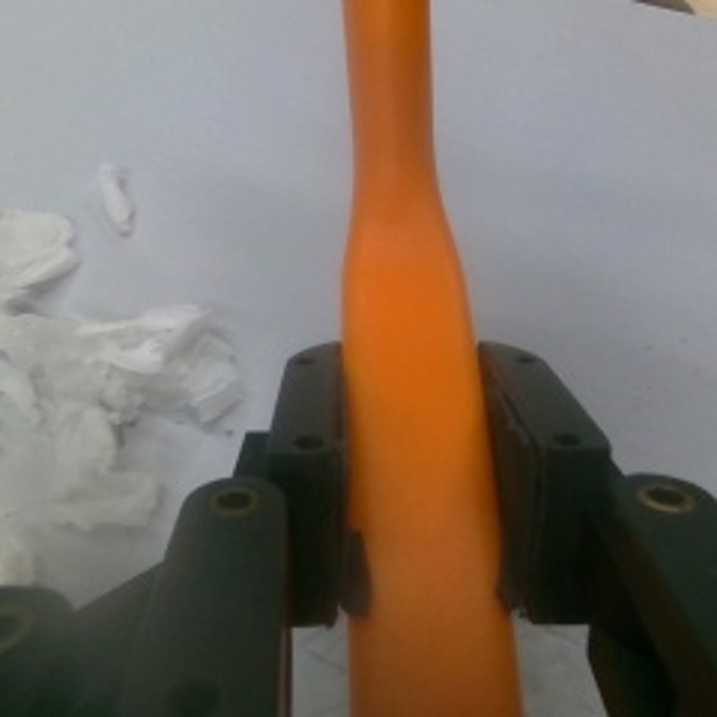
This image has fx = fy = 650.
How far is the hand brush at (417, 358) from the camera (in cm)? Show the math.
Physical size ≈ 2.0 cm
Edges: (341, 360), (479, 357)
Size in pixels = sqrt((479 - 341)^2 + (360 - 357)^2) = 138 px
Depth = focal length * physical size / size in pixels = 650 * 2.0 / 138 = 9.4 cm
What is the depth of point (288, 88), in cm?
23.3
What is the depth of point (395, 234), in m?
0.100
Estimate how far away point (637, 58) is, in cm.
22.9
